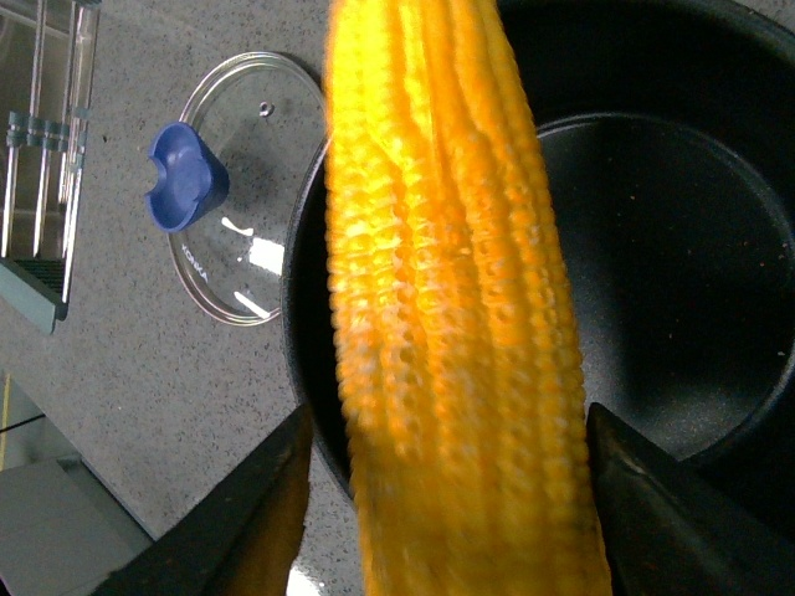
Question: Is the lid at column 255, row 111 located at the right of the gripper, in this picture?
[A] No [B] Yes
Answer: [A] No

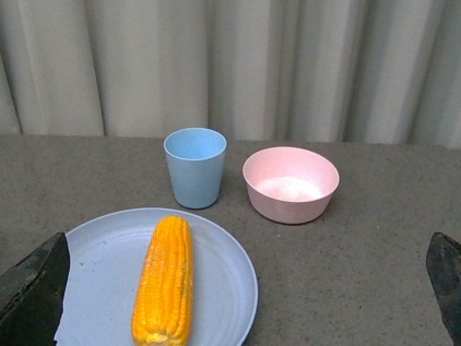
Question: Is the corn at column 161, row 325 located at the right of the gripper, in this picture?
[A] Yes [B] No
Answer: [B] No

